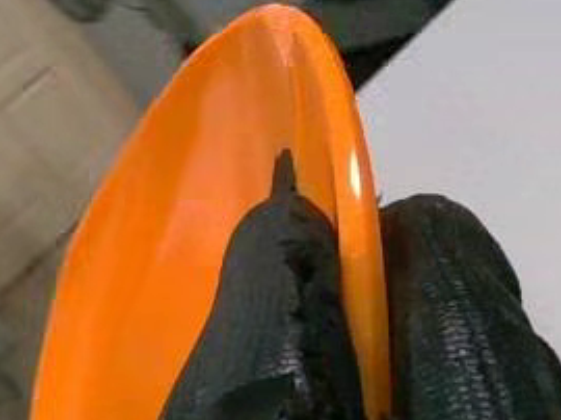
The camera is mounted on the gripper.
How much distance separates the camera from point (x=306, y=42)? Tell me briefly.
Point (x=306, y=42) has a depth from the camera of 112 mm.
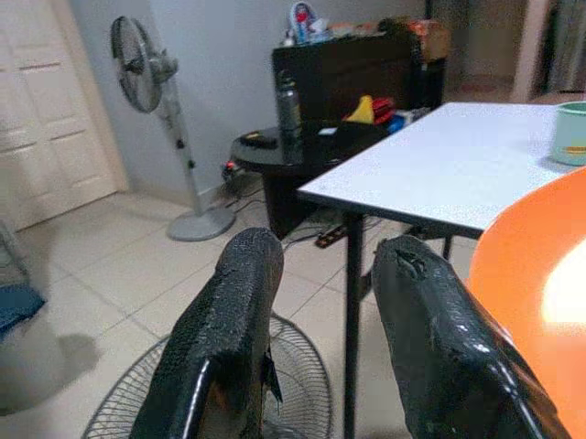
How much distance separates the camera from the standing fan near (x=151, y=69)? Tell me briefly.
The standing fan near (x=151, y=69) has a depth from the camera of 1416 mm.
